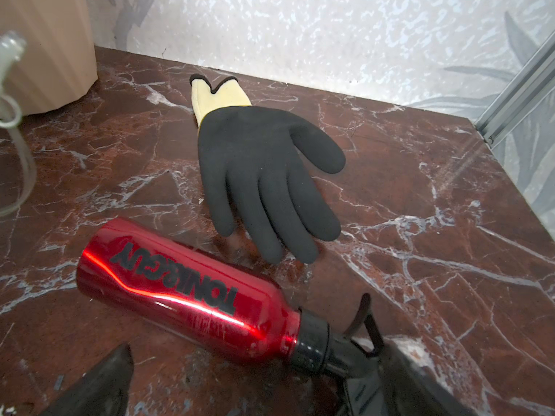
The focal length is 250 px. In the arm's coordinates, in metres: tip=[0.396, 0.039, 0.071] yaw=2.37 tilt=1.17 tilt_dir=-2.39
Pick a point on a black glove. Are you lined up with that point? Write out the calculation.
Black glove: pixel (251, 162)
Where the gripper would land if it went straight down: (243, 383)
Gap right in the image ≈ -0.001 m
Gap up in the image ≈ 0.143 m
Image right, in the arm's axes = (cos(yaw), sin(yaw)) = (cos(2.37), sin(2.37)) = (-0.717, 0.697)
Image up, in the arm's axes = (-sin(yaw), cos(yaw)) = (-0.697, -0.717)
Move = gap right · image right + gap up · image up = -0.001 · (-0.717, 0.697) + 0.143 · (-0.697, -0.717) = (-0.099, -0.103) m
New position = tip + move = (0.396, 0.039) + (-0.099, -0.103) = (0.297, -0.064) m
Length of the move = √((-0.099)² + (-0.103)²) = 0.143 m
Lined up (within 0.02 m)? 0.143 ≥ 0.02, so no
